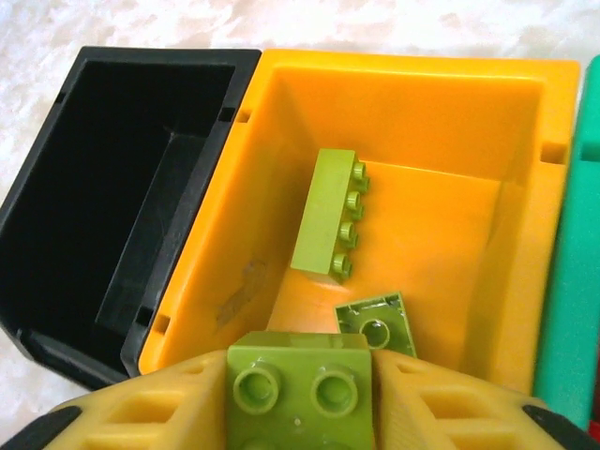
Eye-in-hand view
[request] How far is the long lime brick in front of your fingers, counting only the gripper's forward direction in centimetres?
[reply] 9.5 cm
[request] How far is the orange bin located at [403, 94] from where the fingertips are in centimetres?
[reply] 11.1 cm
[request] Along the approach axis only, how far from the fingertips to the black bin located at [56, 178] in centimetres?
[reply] 12.6 cm
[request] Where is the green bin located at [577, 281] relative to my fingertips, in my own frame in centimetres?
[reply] 7.4 cm right, 1.7 cm up and 1.3 cm forward
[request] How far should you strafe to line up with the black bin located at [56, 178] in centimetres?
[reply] 13.5 cm left
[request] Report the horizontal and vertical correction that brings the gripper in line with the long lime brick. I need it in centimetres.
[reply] 1.4 cm right and 0.3 cm up
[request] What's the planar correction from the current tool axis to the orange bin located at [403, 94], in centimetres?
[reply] 4.1 cm right and 5.7 cm up
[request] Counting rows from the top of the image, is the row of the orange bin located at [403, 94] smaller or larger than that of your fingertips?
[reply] smaller
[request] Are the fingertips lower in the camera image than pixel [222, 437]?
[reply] no
